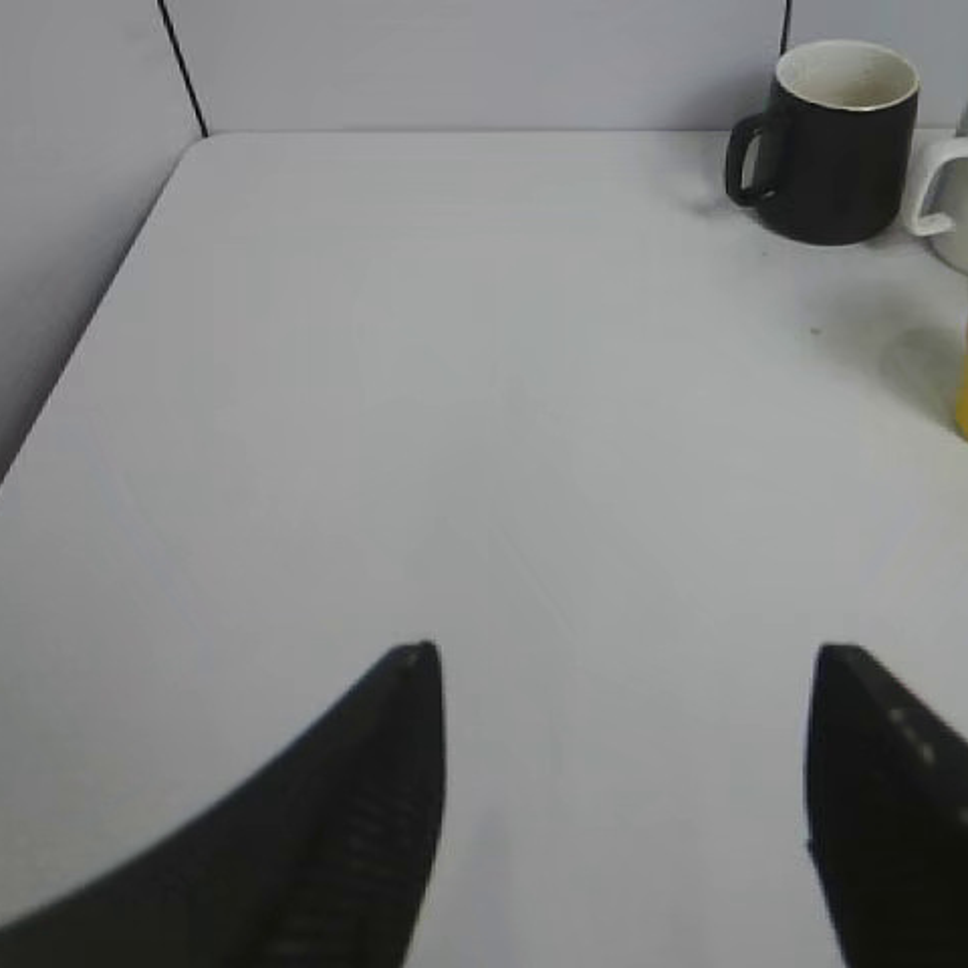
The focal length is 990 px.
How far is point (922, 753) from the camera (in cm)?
8.9
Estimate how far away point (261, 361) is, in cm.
51.3
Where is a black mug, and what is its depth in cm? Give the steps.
Location: (835, 126)
Opposite edges: (801, 240), (841, 41)
Apparent span = sqrt((841 - 801)**2 + (240 - 41)**2) = 203 px
Real span ~ 11.6 cm
Depth = focal length * real span / apparent span = 990 * 11.6 / 203 = 56.6 cm
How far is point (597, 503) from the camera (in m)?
0.451
